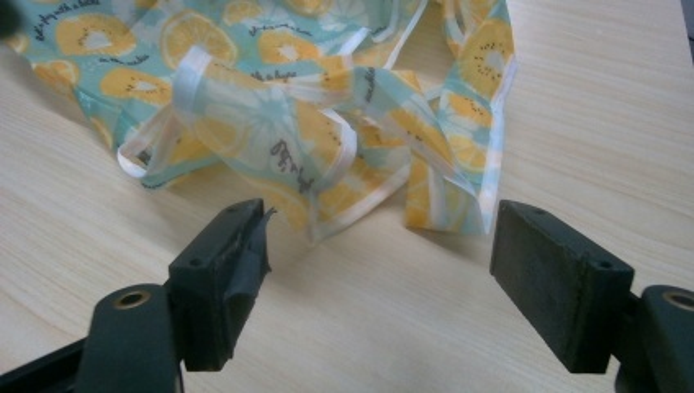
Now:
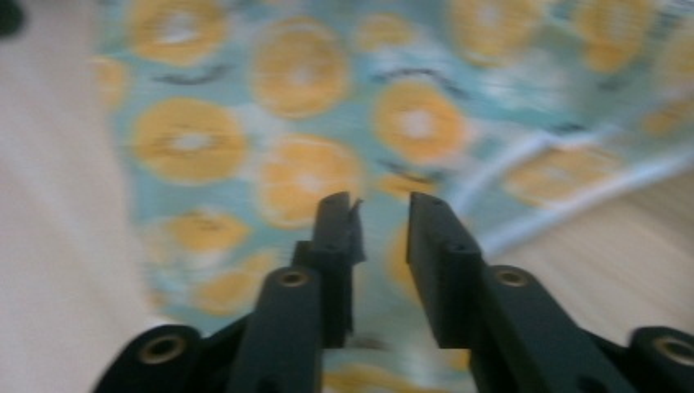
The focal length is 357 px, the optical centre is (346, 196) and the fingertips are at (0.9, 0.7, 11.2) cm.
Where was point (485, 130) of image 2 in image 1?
[331, 45]
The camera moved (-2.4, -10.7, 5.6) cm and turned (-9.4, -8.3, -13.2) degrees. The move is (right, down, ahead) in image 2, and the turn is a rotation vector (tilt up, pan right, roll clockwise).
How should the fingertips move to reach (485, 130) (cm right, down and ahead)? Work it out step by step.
Match in image 1: (331, 45)
Lens distortion: small
Without the rotation = (331, 45) rotated by (9.4, 8.3, 13.2) degrees = (429, -25)
Parallax in y = -25 − 130 = -155 px
Pixels from centre = -25 − 196 = -221 px
Depth = (focal length × move down − pixels from centre × move ahead) / parallax = (357 × (-10.7) − (-221) × 5.6) / (-155) = (-3819.9 − (-1237.6)) / (-155) = -2582.3 / (-155) = 16.7 cm
Right of the camera = (x − centre x) × depth / focal length = (485 − 346) × 16.7 / 357 = 6.5 cm
Down from the camera = (y − centre y) × depth / focal length = (130 − 196) × 16.7 / 357 = -3.1 cm
From the fingertips = (right, down, depth) − fingertips = (6.5, -3.1, 16.7) − (0.9, 0.7, 11.2) = (5.6, -3.8, 5.5) cm
Would closing now pinch that exact spot? no
